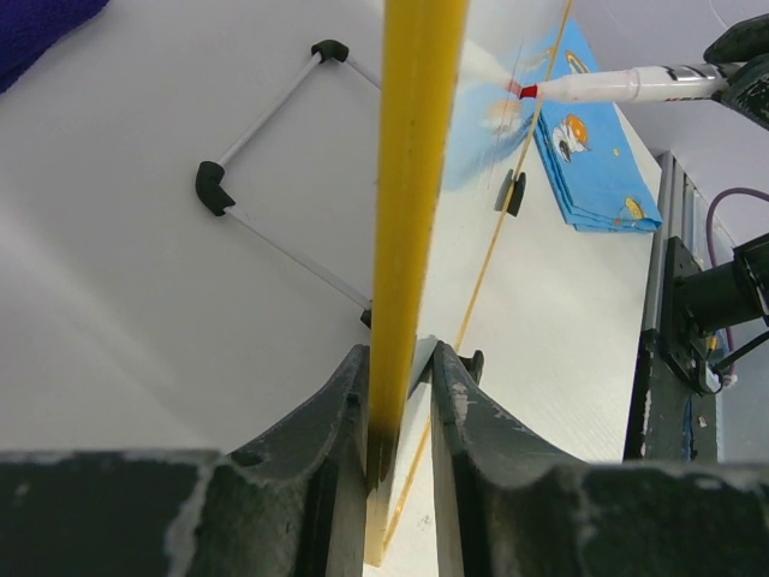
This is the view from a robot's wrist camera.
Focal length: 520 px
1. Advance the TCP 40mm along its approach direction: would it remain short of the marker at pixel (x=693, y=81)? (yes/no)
yes
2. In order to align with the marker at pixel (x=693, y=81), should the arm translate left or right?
right
